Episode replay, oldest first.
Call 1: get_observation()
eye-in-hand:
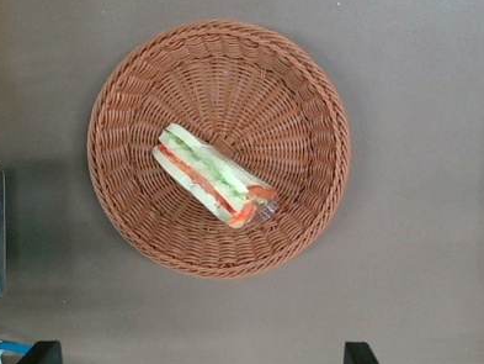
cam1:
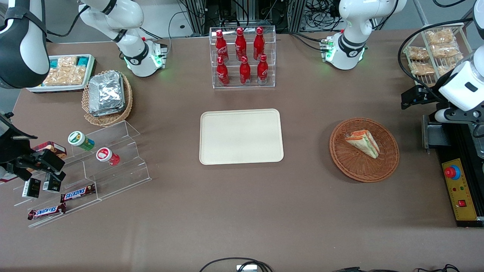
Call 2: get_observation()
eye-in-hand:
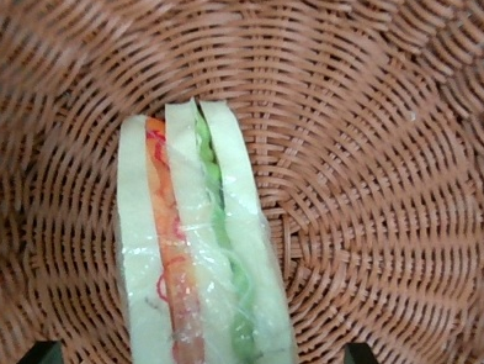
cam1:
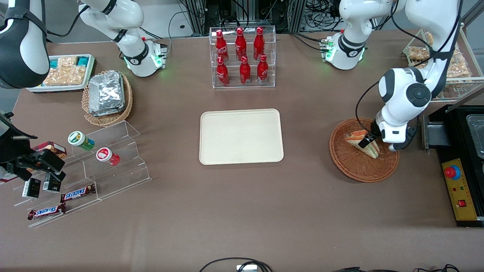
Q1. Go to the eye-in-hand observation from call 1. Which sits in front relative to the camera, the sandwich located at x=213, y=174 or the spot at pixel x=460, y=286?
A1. sandwich located at x=213, y=174

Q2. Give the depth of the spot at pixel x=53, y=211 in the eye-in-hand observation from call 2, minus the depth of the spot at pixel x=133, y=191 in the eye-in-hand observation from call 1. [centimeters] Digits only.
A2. -36.2

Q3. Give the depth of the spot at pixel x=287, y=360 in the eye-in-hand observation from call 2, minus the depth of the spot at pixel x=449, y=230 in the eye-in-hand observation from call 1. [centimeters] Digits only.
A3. -47.3

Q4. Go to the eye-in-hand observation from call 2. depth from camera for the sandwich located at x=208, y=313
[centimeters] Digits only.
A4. 14.0

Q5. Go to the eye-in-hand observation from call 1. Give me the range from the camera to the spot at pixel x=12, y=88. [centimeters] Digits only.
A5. 57.2

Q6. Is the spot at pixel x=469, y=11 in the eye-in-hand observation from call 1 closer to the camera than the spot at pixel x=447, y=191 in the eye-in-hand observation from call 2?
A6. no

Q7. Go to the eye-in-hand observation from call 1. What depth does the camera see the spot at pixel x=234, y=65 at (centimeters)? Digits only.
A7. 54.9

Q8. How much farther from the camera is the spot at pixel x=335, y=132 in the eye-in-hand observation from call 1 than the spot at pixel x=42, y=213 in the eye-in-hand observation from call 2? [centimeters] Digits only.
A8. 30.1

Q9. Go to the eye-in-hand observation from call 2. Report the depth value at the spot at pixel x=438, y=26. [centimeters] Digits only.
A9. 19.4

